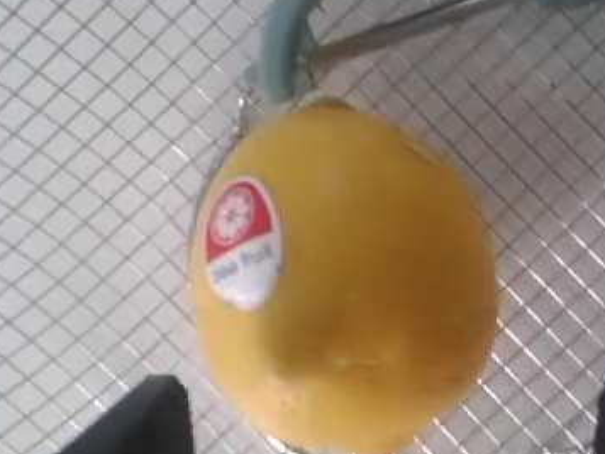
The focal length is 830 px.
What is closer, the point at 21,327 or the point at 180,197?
the point at 180,197

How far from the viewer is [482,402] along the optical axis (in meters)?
0.190

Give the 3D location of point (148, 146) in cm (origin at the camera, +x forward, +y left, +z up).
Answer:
(19.1, 3.4, 1.8)

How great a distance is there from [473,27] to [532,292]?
0.061 meters

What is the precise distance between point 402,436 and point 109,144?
0.092 meters

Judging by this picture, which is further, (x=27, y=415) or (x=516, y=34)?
(x=27, y=415)

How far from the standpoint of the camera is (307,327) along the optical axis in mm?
134

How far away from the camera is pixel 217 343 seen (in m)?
0.150

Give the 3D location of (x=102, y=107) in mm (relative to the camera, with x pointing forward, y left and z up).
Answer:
(186, 43, 26)

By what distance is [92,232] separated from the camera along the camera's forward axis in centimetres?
19.8

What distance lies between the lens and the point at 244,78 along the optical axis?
0.610 feet

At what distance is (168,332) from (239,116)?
54 mm

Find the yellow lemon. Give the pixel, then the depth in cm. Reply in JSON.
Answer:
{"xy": [344, 278], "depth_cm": 13.2}

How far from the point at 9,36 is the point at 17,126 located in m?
0.020

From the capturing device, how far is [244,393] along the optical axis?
14.9 centimetres

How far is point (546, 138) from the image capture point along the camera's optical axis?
183 millimetres

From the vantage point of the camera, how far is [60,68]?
184 millimetres

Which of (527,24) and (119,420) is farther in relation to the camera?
(527,24)

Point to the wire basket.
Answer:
(16,97)
